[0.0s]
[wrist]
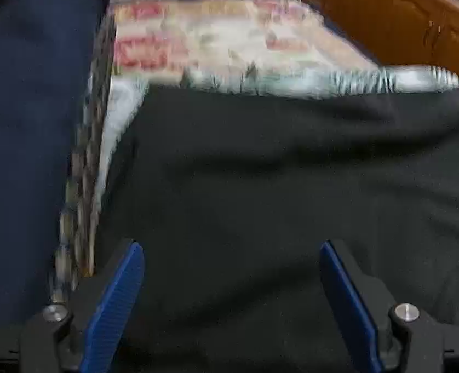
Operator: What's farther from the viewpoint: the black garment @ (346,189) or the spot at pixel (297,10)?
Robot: The spot at pixel (297,10).
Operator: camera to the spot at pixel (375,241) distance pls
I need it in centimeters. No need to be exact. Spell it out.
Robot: Twenty-two centimetres.
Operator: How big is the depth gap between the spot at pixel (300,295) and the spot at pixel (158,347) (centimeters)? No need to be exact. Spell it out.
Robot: Three centimetres.
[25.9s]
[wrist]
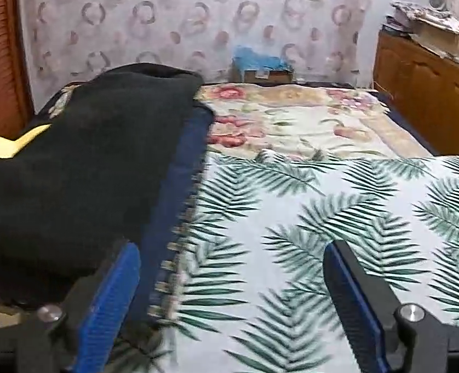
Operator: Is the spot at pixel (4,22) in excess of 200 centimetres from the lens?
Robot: No.
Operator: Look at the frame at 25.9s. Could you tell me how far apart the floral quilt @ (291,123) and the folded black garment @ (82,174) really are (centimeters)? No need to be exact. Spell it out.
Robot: One hundred seven centimetres.
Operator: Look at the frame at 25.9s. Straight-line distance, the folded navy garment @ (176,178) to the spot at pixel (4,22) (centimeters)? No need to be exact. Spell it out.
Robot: One hundred nine centimetres.
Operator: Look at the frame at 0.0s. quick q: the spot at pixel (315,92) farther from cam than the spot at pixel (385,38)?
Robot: No.
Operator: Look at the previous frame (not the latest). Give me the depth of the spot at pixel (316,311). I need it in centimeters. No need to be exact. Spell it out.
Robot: Eighteen centimetres.
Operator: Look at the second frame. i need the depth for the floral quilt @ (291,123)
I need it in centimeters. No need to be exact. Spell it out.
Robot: One hundred twenty-three centimetres.
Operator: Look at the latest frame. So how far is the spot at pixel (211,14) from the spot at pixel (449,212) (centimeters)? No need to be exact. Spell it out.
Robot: One hundred ninety centimetres.
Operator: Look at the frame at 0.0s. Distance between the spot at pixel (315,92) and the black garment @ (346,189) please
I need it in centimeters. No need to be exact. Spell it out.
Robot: Thirteen centimetres.
